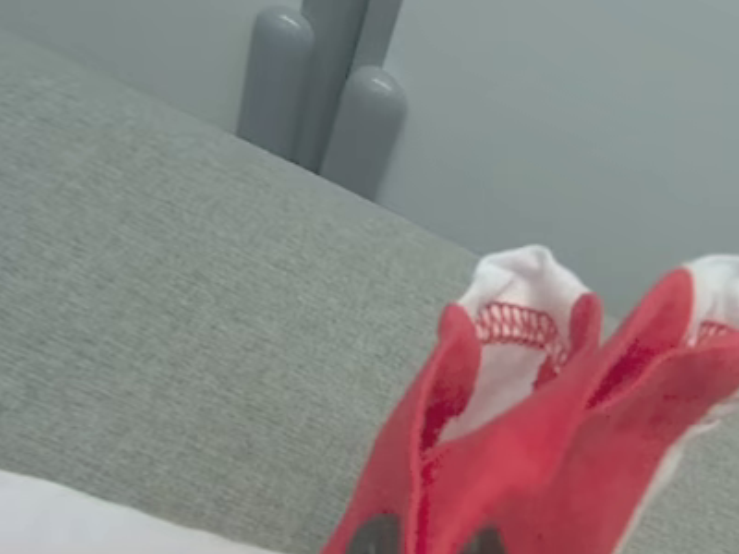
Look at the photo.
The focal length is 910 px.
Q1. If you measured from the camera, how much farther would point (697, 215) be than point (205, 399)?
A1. 13.5 inches.

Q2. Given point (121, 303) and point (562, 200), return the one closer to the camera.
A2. Point (121, 303) is nearer the lens.

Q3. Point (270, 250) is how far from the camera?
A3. Roughly 10.2 inches from the viewpoint.

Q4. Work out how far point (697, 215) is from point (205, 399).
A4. They're about 16.5 inches apart.

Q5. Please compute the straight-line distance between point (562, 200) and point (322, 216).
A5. I get 13.1 inches.

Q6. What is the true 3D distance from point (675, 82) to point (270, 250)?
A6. It comes to 13.2 inches.

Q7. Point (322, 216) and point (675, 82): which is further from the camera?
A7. It's point (675, 82).

